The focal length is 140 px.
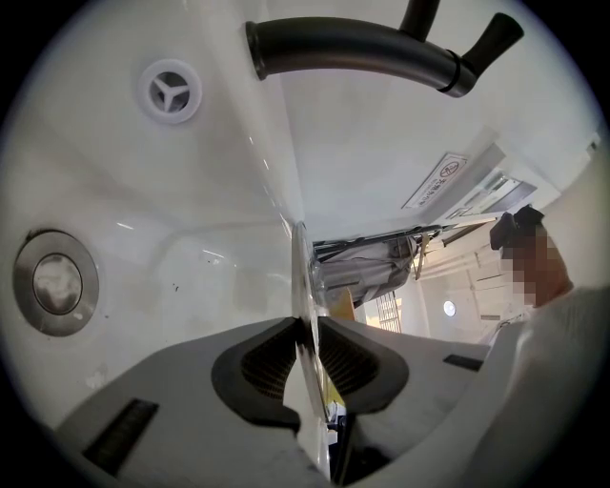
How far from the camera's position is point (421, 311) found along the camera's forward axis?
13.806ft

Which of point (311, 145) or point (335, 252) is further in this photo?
point (335, 252)

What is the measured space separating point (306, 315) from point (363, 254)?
769 mm

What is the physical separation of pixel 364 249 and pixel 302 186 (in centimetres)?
62.8

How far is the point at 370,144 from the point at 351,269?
68.6 centimetres

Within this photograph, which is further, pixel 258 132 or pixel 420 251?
pixel 420 251

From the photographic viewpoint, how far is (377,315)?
438.5cm

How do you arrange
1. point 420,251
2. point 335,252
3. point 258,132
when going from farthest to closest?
point 420,251, point 335,252, point 258,132

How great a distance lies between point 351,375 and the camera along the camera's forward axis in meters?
0.064

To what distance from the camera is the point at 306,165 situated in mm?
243

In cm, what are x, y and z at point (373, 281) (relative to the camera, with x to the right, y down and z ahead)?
(40.3, 22.3, 79.6)

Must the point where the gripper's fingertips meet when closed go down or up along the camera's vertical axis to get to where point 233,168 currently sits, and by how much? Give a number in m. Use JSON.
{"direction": "up", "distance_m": 0.107}

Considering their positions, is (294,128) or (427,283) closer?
(294,128)

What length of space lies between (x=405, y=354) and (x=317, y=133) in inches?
10.31

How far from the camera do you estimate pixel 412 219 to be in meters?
0.532

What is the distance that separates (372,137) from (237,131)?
238 mm

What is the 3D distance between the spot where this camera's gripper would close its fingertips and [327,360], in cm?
4.0

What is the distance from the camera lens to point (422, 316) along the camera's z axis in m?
4.123

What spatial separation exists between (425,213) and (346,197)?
0.434 meters

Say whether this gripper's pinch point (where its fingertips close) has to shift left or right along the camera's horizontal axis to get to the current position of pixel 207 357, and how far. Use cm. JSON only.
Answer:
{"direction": "left", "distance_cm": 5.2}

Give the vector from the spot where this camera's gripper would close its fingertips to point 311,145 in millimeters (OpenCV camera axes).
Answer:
(1, -214, 96)

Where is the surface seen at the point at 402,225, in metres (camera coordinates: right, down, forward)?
(0.424, -0.083, 0.556)

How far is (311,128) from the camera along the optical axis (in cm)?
17.7

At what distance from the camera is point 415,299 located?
173.35 inches

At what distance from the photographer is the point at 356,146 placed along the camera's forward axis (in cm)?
21.8

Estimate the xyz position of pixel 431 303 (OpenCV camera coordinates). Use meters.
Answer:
(4.553, 2.150, 4.002)

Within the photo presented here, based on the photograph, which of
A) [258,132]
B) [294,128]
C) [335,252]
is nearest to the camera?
[258,132]
